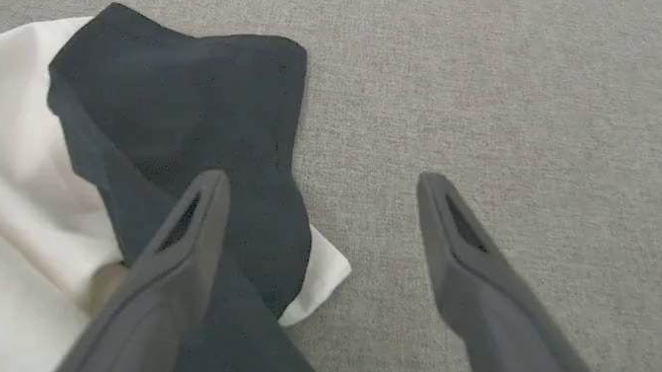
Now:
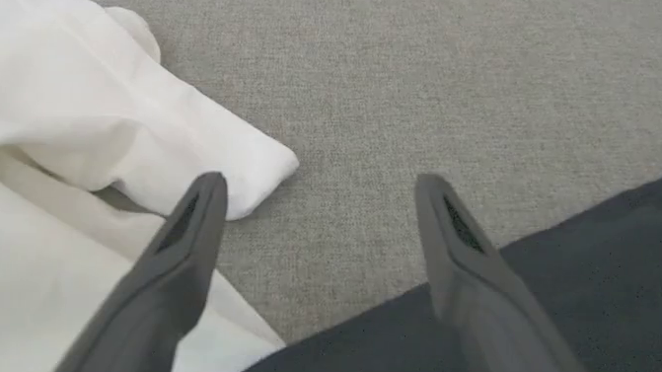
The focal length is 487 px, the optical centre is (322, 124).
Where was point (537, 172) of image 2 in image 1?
[578, 303]
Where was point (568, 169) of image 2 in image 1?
[610, 303]
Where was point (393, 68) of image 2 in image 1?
[451, 158]
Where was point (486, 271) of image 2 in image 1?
on the gripper
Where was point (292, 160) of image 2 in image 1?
[343, 271]
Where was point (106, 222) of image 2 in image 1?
hidden
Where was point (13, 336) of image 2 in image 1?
out of view
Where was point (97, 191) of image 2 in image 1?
hidden
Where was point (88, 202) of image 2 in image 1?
hidden
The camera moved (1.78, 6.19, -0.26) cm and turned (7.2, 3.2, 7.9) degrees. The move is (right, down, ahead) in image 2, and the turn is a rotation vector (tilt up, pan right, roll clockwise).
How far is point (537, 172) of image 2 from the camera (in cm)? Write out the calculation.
In image 1: (578, 303)
Lens distortion: small
With the camera's turn undone = (578, 303) rotated by (-7.2, -3.2, -7.9) degrees = (583, 333)
Parallax in y = 333 − 172 = 161 px
Pixels from centre = 333 − 124 = 209 px
Depth = (focal length × move down − pixels from centre × move ahead) / parallax = (487 × 6.19 − 209 × (-0.26)) / 161 = (3014.53 − (-54.34)) / 161 = 3068.87 / 161 = 19.1 cm
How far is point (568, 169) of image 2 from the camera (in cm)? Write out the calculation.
In image 1: (610, 303)
Lens distortion: small
With the camera's turn undone = (610, 303) rotated by (-7.2, -3.2, -7.9) degrees = (614, 327)
Parallax in y = 327 − 169 = 158 px
Pixels from centre = 327 − 124 = 203 px
Depth = (focal length × move down − pixels from centre × move ahead) / parallax = (487 × 6.19 − 203 × (-0.26)) / 158 = (3014.53 − (-52.78)) / 158 = 3067.31 / 158 = 19.4 cm
